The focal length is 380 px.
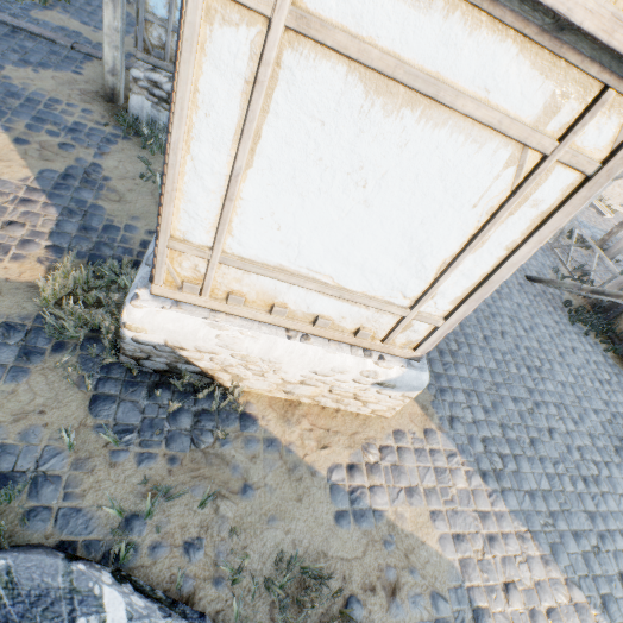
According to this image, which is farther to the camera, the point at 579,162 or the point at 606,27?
the point at 579,162

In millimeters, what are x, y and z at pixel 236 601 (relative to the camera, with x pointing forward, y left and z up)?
(3023, 613, -2355)

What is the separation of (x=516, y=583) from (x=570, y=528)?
1390 millimetres

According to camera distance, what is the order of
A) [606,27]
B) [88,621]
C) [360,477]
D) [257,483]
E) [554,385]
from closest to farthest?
[606,27] → [88,621] → [257,483] → [360,477] → [554,385]

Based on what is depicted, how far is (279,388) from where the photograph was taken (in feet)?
14.6

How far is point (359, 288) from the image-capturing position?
3622 mm

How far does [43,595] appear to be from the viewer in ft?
8.52

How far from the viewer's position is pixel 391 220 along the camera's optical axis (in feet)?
10.1

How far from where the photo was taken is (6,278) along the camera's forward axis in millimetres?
4258

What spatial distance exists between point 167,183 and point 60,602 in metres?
3.04

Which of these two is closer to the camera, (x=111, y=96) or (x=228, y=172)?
(x=228, y=172)

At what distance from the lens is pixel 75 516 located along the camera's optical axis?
3139 millimetres

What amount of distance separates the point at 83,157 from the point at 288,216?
15.6 ft

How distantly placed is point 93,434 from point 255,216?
8.40 feet

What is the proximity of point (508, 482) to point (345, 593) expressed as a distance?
9.40 feet

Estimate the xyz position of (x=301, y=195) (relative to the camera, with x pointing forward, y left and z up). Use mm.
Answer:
(2906, 75, 872)

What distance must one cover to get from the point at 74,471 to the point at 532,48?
181 inches

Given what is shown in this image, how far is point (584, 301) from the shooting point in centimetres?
980

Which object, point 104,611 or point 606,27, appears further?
point 104,611

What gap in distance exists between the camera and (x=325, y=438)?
448cm

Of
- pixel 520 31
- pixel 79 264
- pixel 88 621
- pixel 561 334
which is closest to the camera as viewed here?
pixel 520 31

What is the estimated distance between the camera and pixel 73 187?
5.52 m

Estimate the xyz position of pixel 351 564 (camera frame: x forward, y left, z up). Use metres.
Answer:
(3.69, -0.40, -2.51)
